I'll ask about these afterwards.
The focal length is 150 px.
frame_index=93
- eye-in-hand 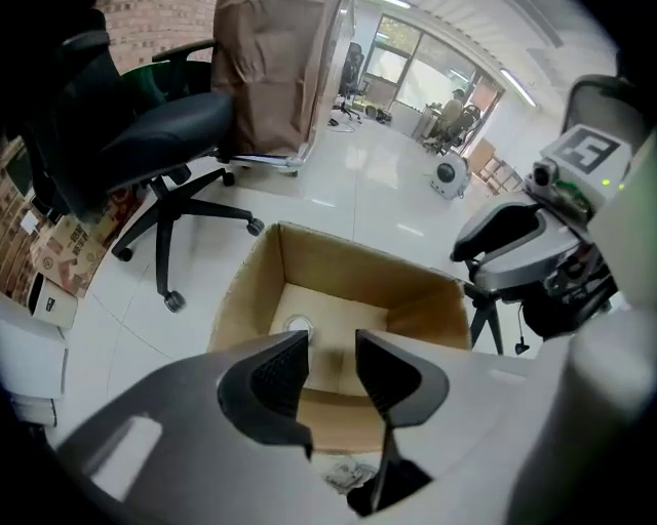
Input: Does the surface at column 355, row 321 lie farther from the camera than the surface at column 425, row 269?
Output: Yes
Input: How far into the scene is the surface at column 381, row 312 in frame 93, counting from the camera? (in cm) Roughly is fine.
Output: 46
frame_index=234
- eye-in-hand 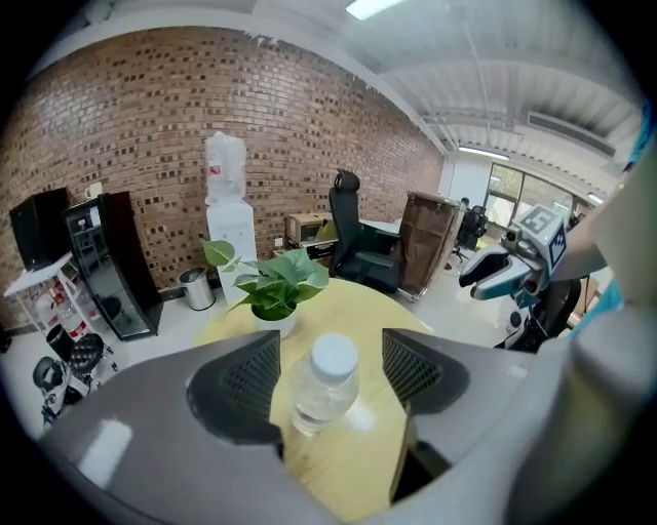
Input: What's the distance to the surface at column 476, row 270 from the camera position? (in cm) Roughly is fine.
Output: 21
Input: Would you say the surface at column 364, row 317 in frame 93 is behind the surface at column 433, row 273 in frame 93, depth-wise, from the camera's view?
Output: Yes
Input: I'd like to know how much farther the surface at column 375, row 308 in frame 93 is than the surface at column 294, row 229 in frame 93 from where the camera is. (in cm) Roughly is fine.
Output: 20
